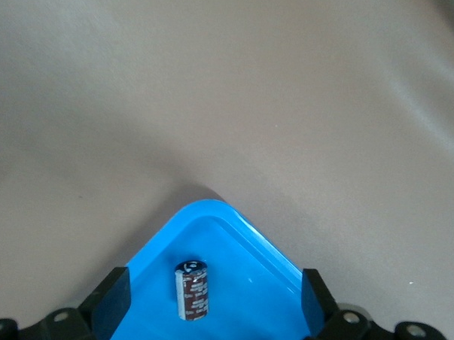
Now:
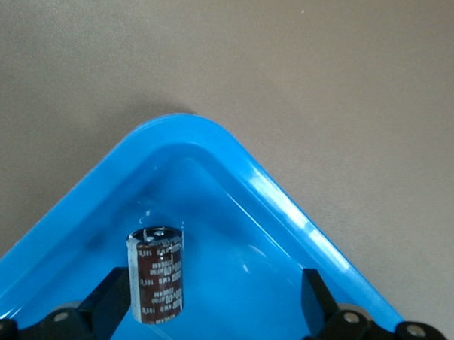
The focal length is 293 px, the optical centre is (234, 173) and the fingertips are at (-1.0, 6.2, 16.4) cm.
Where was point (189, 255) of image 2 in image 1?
[213, 278]
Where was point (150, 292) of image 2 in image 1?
[190, 302]
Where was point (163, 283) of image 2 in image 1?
[197, 296]
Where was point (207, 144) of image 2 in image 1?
[222, 216]
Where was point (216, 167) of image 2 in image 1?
[228, 226]
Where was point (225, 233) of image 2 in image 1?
[236, 264]
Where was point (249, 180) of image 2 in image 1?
[248, 235]
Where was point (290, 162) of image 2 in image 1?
[274, 218]
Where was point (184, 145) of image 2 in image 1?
[208, 216]
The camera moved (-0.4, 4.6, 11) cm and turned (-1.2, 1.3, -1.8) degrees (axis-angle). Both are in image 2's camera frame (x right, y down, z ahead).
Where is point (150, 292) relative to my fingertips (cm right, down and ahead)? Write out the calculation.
Match in image 1: (190, 302)
Lens distortion: small
Without the rotation = (190, 302) rotated by (1.2, -1.3, 1.8) degrees = (180, 294)
Parallax in x = 180 − 150 = 30 px
Pixels from centre = 180 − 234 = -54 px
Depth = (focal length × move right − pixels from centre × move ahead) ÷ parallax = (293 × (-0.4) − (-54) × 11) ÷ 30 = (-117.2 − (-594)) ÷ 30 = 476.8 ÷ 30 = 15.9 cm
Right of the camera = (x − centre x) × depth ÷ focal length = (150 − 234) × 15.9 ÷ 293 = -4.6 cm
Down from the camera = (y − centre y) × depth ÷ focal length = (292 − 173) × 15.9 ÷ 293 = 6.5 cm
Offset = (right, down, depth) − fingertips = (-4.6, 6.5, 15.9) − (-1.0, 6.2, 16.4) = (-3.6, 0.3, -0.5) cm
Between the fingers? maybe
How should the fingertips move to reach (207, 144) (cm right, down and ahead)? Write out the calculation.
Match in image 1: (222, 216)
Lens distortion: small
Without the rotation = (222, 216) rotated by (1.2, -1.3, 1.8) degrees = (214, 209)
Parallax in y = 209 − 144 = 65 px
Pixels from centre = 209 − 173 = 36 px
Depth = (focal length × move down − pixels from centre × move ahead) ÷ parallax = (293 × 4.6 − 36 × 11) ÷ 65 = (1347.8 − 396) ÷ 65 = 951.8 ÷ 65 = 14.6 cm
Right of the camera = (x − centre x) × depth ÷ focal length = (207 − 234) × 14.6 ÷ 293 = -1.3 cm
Down from the camera = (y − centre y) × depth ÷ focal length = (144 − 173) × 14.6 ÷ 293 = -1.4 cm
Offset = (right, down, depth) − fingertips = (-1.3, -1.4, 14.6) − (-1.0, 6.2, 16.4) = (-0.3, -7.6, -1.8) cm
Between the fingers? no
